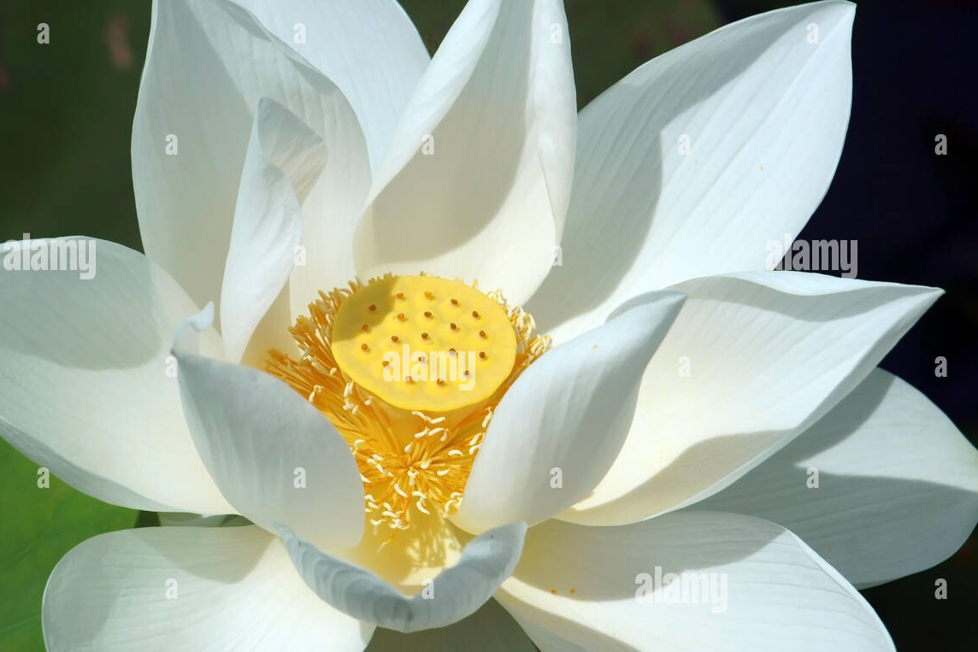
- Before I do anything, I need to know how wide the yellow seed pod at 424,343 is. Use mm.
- 34 millimeters
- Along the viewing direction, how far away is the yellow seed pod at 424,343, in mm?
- 295 millimeters
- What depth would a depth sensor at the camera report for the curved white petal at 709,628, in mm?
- 270 millimeters
